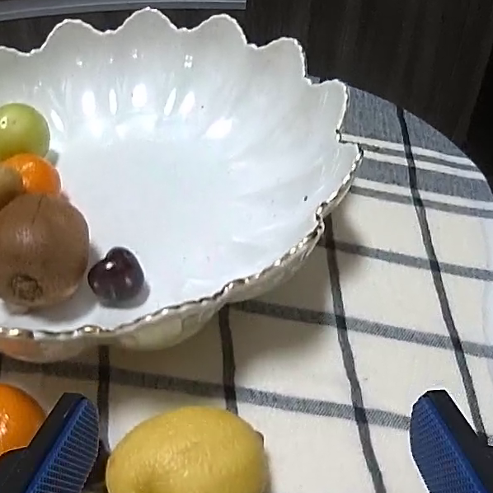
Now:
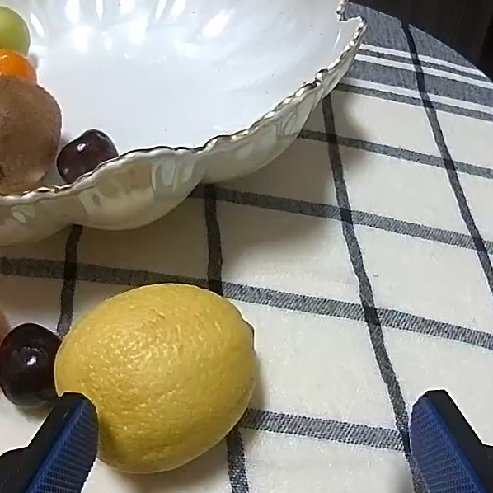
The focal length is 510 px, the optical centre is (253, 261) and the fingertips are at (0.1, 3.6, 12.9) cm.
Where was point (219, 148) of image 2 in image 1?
[235, 290]
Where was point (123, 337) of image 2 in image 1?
[165, 459]
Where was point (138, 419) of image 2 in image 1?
out of view
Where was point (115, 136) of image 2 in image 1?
[138, 254]
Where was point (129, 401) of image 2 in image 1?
out of view
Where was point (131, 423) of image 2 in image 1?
out of view
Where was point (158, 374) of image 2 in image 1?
[193, 487]
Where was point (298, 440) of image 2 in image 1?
out of view
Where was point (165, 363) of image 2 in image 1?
[198, 479]
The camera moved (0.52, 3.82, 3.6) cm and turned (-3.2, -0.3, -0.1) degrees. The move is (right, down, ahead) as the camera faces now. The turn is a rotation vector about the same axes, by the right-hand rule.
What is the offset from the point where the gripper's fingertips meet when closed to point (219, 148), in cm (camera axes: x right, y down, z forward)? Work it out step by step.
Same point in image 1: (235, 290)
Lens distortion: small
Without the rotation = (235, 290) rotated by (3.2, 0.3, 0.1) degrees = (238, 261)
Parallax in y = 261 - 148 = 113 px
Pixels from centre = 261 - 261 = 0 px
Depth = (focal length × move down - pixels from centre × move ahead) / parallax = (510 × 3.82 - 0 × 3.6) / 113 = (1948.2 - 0) / 113 = 1948.2 / 113 = 17.2 cm
Right of the camera = (x - centre x) × depth / focal length = (219 - 253) × 17.2 / 510 = -1.1 cm
Down from the camera = (y - centre y) × depth / focal length = (148 - 261) × 17.2 / 510 = -3.8 cm
From the fingertips = (right, down, depth) - fingertips = (-1.1, -3.8, 17.2) - (0.1, 3.6, 12.9) = (-1.2, -7.4, 4.3) cm
Between the fingers? no
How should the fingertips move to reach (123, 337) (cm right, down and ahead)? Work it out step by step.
Same point in image 1: (165, 459)
Lens distortion: too large to triangulate
Depth ≈ 13.0 cm
Right of the camera = (x - centre x) × depth / focal length = (123 - 253) × 13.0 / 510 = -3.3 cm
Down from the camera = (y - centre y) × depth / focal length = (337 - 261) × 13.0 / 510 = 1.9 cm
From the fingertips = (right, down, depth) - fingertips = (-3.3, 1.9, 13.0) - (0.1, 3.6, 12.9) = (-3.4, -1.7, 0.1) cm
Between the fingers? maybe
